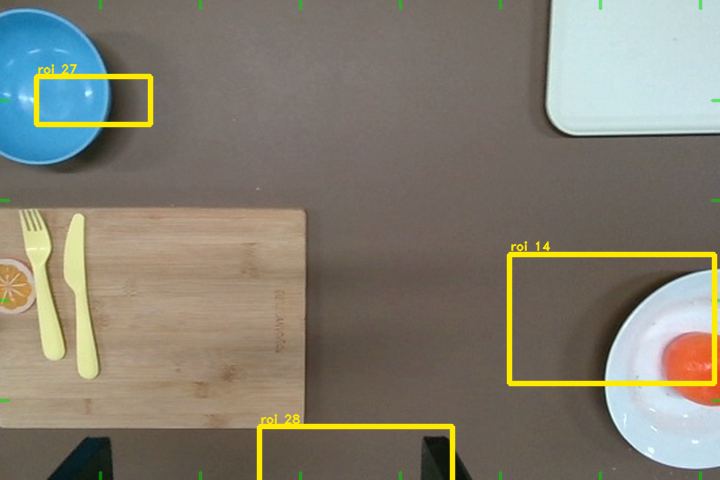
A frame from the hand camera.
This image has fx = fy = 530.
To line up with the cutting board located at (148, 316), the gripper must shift left.
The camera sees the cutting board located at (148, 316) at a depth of 54.4 cm.
